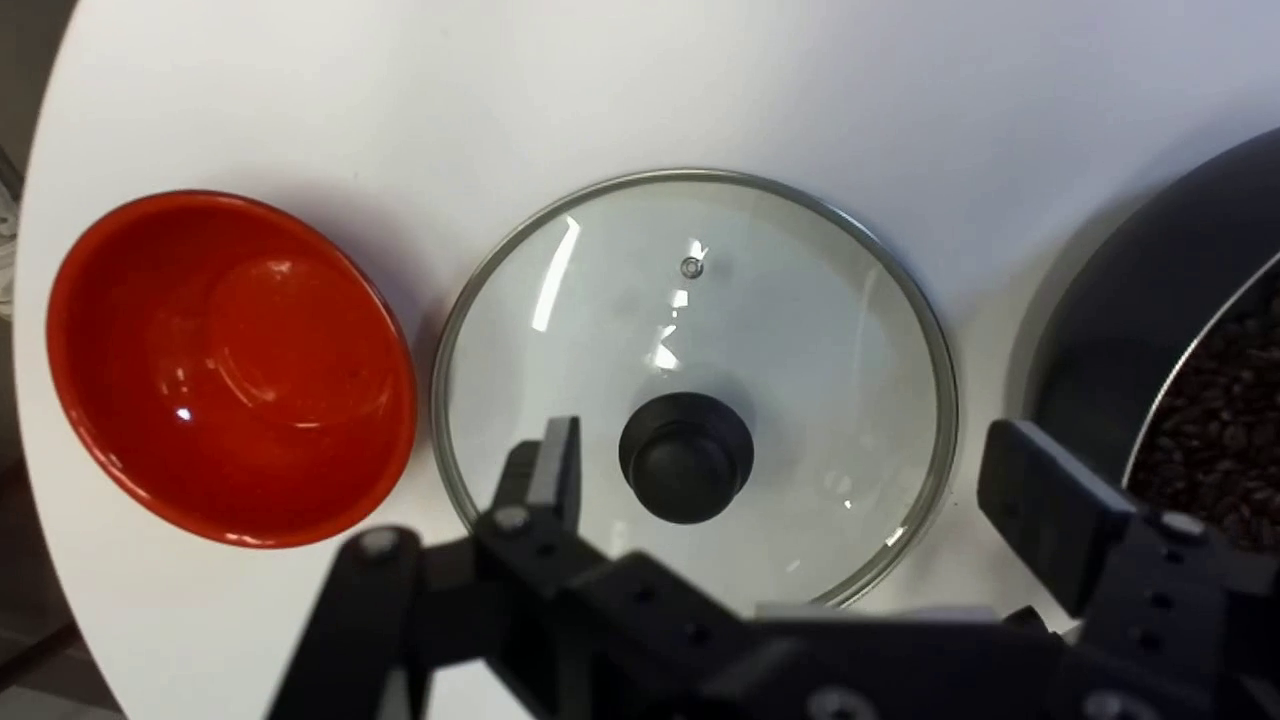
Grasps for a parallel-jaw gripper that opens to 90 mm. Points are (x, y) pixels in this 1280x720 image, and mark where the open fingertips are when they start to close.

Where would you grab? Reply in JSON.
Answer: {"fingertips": [[126, 166], [248, 333]]}

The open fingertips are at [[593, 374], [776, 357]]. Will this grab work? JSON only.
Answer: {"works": false, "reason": "misses"}

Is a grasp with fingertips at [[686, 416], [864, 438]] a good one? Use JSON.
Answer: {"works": false, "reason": "finger_hits_object"}

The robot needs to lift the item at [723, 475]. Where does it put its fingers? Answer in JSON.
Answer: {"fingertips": [[599, 437], [776, 447]]}

